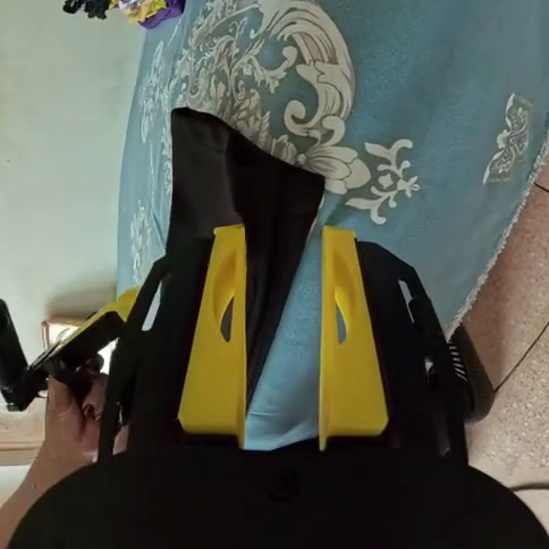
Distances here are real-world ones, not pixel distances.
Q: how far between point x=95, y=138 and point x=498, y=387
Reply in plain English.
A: The distance of point x=95, y=138 from point x=498, y=387 is about 54.0 in.
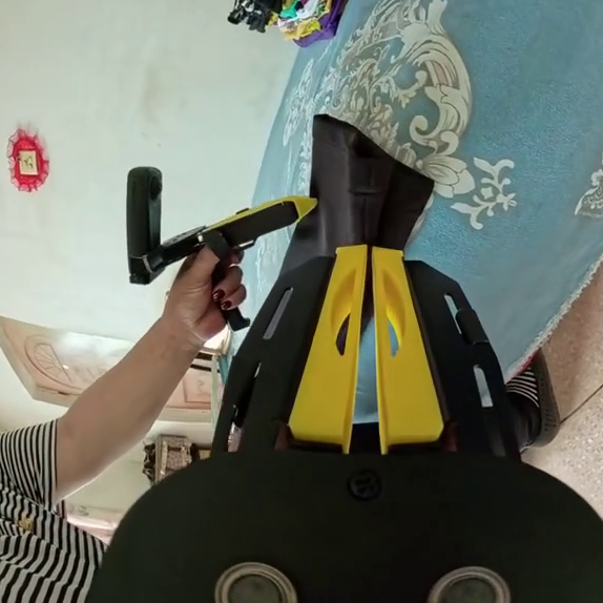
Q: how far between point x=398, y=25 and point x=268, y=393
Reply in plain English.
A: The distance of point x=398, y=25 from point x=268, y=393 is about 14.3 in.
